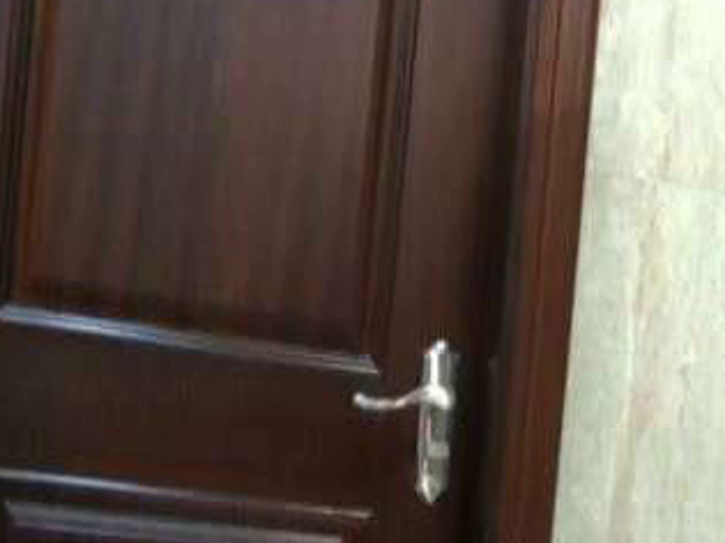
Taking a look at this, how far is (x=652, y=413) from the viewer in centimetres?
80.3

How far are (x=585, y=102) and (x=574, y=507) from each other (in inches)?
13.06

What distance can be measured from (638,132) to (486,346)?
250 millimetres

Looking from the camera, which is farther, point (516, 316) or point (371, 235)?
point (371, 235)

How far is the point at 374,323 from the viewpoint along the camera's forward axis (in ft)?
2.898

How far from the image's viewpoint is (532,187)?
0.796 metres

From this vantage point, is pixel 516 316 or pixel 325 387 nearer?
pixel 516 316

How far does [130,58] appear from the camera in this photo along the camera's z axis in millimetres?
876

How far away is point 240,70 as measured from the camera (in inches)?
34.83

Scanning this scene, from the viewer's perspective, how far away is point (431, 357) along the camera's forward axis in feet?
2.877

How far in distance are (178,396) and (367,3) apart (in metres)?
0.405

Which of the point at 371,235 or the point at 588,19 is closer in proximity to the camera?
the point at 588,19

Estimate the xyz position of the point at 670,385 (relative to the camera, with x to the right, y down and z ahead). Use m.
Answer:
(0.349, 0.096, 0.806)

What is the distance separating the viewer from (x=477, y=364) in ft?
2.850

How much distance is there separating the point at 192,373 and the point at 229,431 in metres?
0.064

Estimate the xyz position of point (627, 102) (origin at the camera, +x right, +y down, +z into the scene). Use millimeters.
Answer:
(299, -143, 819)

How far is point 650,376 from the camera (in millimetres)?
805

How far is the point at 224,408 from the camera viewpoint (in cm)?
86.3

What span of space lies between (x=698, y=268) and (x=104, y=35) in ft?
2.279

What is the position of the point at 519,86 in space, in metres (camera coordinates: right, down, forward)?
(0.182, -0.159, 0.851)

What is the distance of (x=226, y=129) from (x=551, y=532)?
495mm
